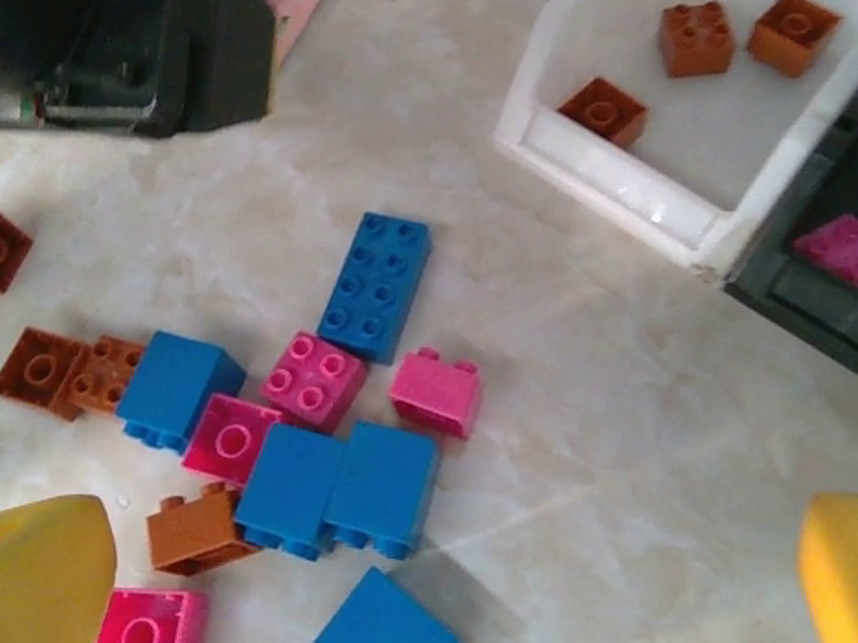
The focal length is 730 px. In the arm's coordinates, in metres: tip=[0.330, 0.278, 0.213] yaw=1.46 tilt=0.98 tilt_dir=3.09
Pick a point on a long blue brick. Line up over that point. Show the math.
Long blue brick: pixel (375, 285)
Going straight down, the gripper lands at: (503, 627)
Error right in the picture: about -0.049 m
Error up in the picture: about 0.131 m
Picture right, in the arm's axes = (cos(yaw), sin(yaw)) = (cos(1.46), sin(1.46)) = (0.111, 0.994)
Picture up, in the arm's axes = (-sin(yaw), cos(yaw)) = (-0.994, 0.111)
Move = error right * picture right + error up * picture up = -0.049 * (0.111, 0.994) + 0.131 * (-0.994, 0.111) = (-0.136, -0.034) m
Goal = tip + move = (0.330, 0.278) + (-0.136, -0.034) = (0.194, 0.244) m
Distance to move = sqrt((-0.136)^2 + (-0.034)^2) = 0.140 m
Already lined up (within 0.02 m)? 0.140 >= 0.02, so no
